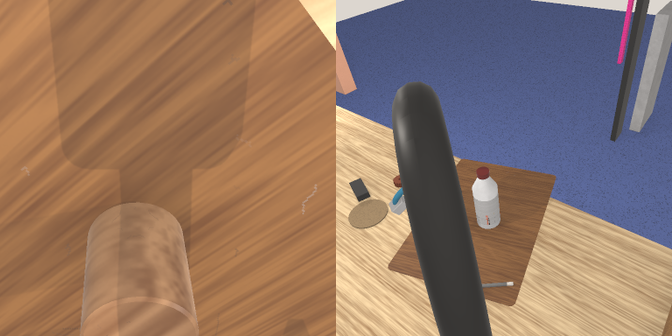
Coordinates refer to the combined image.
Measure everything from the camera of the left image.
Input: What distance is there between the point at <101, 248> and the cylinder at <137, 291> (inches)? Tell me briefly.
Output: Best guess: 0.7 in.
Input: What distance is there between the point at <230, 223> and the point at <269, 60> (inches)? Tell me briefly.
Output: Best guess: 1.8 in.
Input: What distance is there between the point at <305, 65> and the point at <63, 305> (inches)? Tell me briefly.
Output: Best guess: 3.8 in.
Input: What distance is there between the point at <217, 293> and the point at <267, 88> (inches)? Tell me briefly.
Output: Best guess: 2.6 in.
